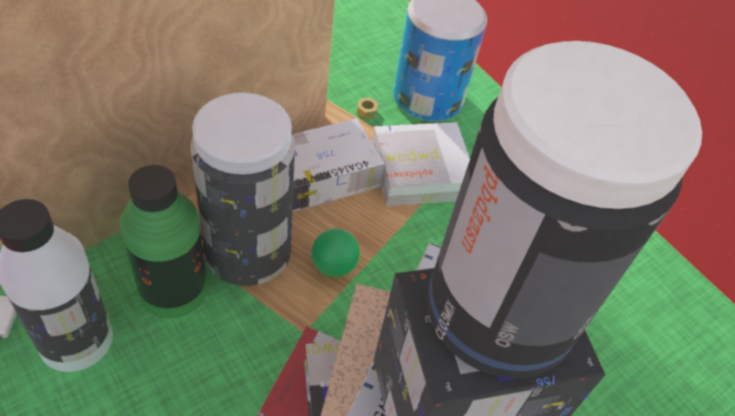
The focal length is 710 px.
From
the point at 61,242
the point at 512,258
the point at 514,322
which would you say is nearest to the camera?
the point at 512,258

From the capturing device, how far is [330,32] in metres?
0.609

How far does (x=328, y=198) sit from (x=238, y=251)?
12.7 centimetres

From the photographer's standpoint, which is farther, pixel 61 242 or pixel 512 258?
pixel 61 242

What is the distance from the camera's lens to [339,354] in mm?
439

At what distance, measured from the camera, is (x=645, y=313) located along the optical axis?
1.972 ft

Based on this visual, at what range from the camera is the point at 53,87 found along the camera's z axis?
0.456 meters

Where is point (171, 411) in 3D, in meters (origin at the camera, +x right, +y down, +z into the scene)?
(-0.140, 0.145, 0.506)

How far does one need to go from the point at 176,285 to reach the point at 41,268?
108mm

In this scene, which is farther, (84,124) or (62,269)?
(84,124)

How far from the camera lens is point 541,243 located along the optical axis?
215 mm

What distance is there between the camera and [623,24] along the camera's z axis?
2221mm

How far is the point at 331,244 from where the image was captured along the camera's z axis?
0.563m

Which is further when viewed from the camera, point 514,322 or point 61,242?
point 61,242

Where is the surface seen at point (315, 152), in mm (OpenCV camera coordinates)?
(-46, -49, 629)

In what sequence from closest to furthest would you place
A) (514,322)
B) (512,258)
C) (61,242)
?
(512,258)
(514,322)
(61,242)

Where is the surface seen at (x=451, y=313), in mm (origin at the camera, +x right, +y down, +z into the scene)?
(32, 40, 273)

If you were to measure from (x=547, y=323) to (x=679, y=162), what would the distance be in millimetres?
77

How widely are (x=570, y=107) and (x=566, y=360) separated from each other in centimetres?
13.1

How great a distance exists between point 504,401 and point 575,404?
44mm

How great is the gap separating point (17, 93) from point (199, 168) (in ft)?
0.390

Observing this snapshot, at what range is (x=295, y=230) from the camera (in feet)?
2.018

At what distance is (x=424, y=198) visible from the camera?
64.3cm
